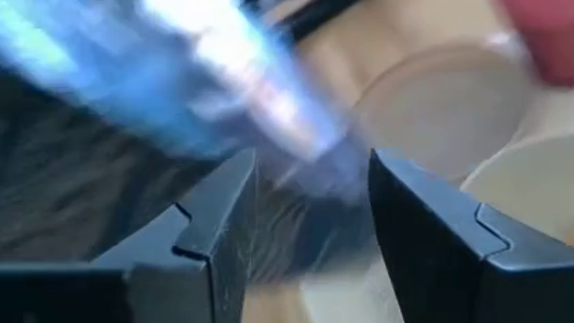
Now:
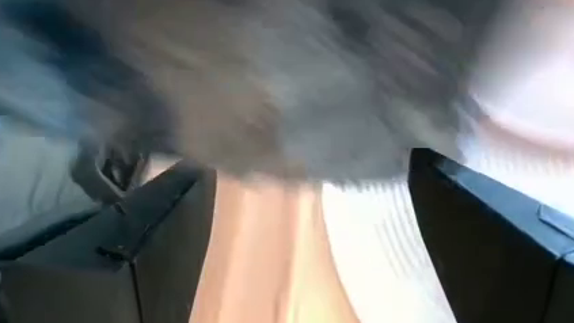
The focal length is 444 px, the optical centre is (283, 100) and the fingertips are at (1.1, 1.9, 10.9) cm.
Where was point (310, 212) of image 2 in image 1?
[295, 313]
